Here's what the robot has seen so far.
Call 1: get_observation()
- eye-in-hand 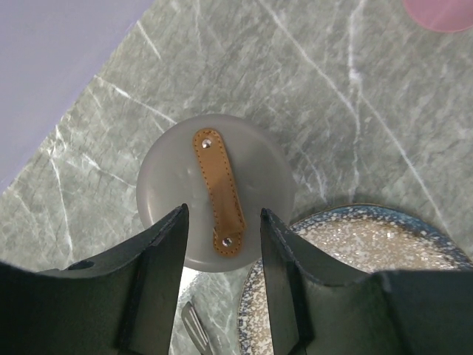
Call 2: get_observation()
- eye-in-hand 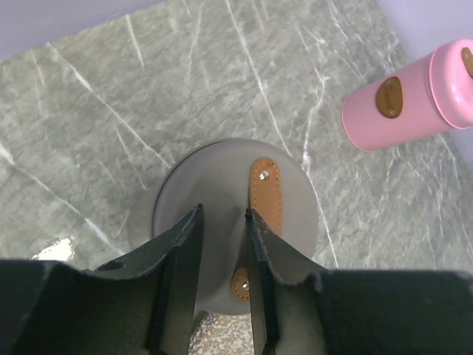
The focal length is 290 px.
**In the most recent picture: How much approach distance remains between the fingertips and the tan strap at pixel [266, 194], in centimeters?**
1.8 cm

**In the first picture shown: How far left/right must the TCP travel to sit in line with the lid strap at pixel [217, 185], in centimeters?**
left: 0.6 cm

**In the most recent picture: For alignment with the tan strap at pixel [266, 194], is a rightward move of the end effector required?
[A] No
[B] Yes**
[B]

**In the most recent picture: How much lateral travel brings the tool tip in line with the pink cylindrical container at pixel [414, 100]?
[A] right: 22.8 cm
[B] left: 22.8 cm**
[A]

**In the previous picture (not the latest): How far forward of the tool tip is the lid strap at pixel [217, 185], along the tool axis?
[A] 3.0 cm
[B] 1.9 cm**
[A]

